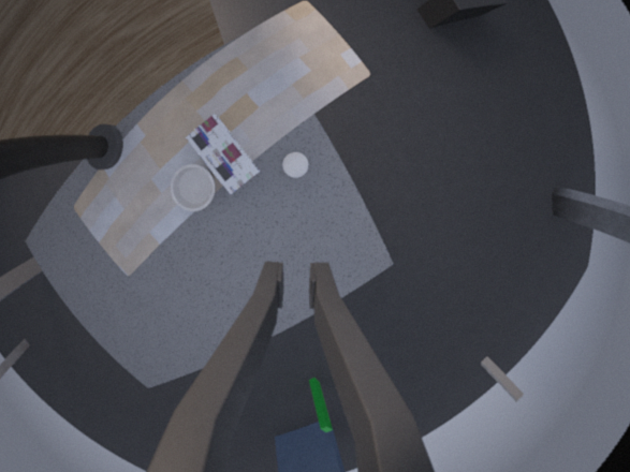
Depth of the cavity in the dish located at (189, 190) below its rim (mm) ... 19 mm
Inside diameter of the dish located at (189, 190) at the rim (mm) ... 72 mm
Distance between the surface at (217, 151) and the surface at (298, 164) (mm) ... 134 mm
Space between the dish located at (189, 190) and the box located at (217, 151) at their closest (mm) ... 7 mm
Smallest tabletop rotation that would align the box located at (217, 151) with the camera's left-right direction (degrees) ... 55 degrees
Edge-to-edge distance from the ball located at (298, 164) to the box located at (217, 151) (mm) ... 40 mm
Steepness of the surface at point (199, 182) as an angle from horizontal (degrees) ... 0 degrees
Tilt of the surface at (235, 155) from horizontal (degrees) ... 1 degree
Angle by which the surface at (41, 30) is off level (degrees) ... 90 degrees
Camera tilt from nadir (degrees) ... 22 degrees
